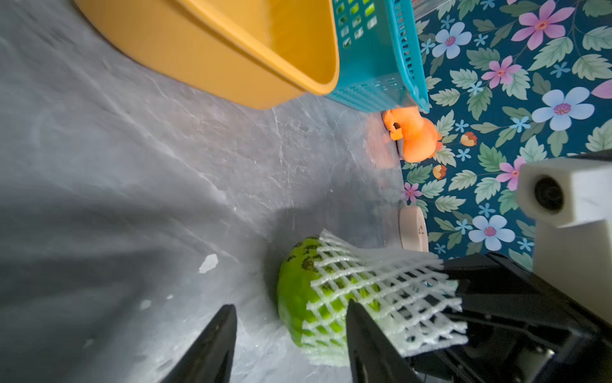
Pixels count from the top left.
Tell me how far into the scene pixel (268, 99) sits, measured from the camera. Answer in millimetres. 161 millimetres.
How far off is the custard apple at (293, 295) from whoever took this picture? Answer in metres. 0.144 metres.
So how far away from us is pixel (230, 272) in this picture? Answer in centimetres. 14.3 centimetres.
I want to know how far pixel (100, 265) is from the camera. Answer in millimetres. 94 millimetres.
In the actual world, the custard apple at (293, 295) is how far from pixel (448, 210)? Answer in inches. 26.6 inches.
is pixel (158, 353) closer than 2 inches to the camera No.
